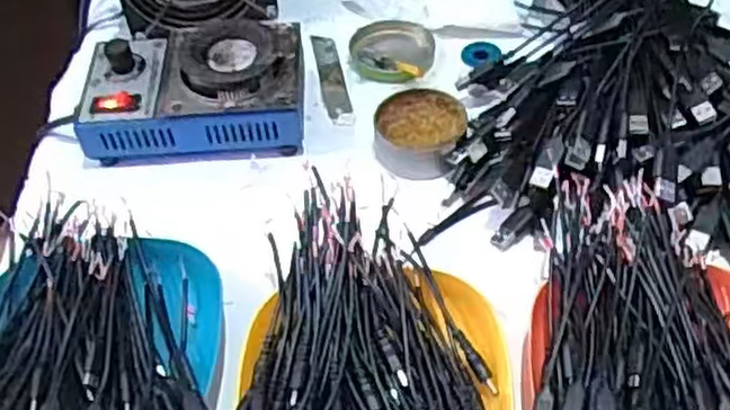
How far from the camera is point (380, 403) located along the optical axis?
412mm

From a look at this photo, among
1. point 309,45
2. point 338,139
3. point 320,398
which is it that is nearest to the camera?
point 320,398

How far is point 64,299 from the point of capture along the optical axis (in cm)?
45.8

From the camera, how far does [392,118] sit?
22.29 inches

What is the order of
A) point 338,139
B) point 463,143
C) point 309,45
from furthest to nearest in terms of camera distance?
point 309,45, point 338,139, point 463,143

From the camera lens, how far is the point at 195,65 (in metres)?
0.56

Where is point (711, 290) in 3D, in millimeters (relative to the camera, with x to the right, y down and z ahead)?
(193, 47, 444)

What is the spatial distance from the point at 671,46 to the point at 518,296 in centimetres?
19.6

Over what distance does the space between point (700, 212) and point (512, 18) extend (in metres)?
0.23

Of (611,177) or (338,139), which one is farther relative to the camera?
(338,139)

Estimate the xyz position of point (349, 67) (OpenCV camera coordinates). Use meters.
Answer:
(-0.011, -0.106, 0.629)

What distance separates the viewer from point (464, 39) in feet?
2.09

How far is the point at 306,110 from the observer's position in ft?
1.98

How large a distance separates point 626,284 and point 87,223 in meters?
0.31

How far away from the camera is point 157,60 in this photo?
0.59 meters

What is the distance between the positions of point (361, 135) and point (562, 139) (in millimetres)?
151

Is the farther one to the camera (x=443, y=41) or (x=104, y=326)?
(x=443, y=41)

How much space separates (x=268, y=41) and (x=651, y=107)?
0.843 ft

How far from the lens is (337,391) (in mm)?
413

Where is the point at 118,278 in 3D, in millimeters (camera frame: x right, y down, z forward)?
(-141, 42, 472)

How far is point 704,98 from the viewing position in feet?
1.63

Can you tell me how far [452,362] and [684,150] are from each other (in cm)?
19.3

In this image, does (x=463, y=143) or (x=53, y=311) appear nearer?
(x=53, y=311)
